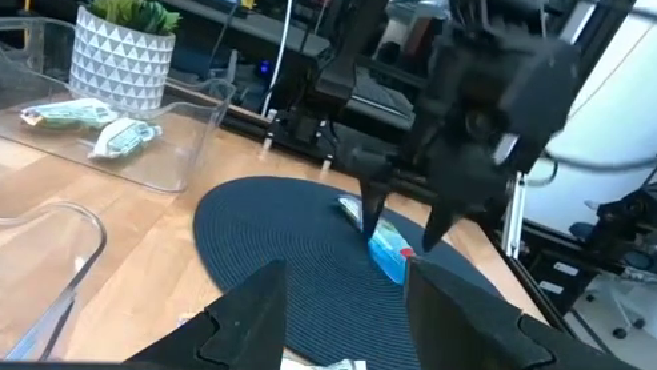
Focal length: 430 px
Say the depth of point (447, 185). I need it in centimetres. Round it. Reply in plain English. Point (447, 185) has a depth from the camera of 40 cm.
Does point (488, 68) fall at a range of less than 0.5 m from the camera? yes
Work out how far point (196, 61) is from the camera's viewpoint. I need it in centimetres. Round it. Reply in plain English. Measured from the camera, point (196, 61) is 106 cm away.
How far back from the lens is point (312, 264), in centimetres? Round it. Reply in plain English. The estimated depth of point (312, 264) from the camera is 45 cm.
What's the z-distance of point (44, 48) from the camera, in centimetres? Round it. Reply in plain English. Point (44, 48) appears at a camera distance of 53 cm.
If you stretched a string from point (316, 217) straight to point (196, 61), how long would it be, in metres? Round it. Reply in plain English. The distance separating point (316, 217) and point (196, 61) is roughly 0.69 m.
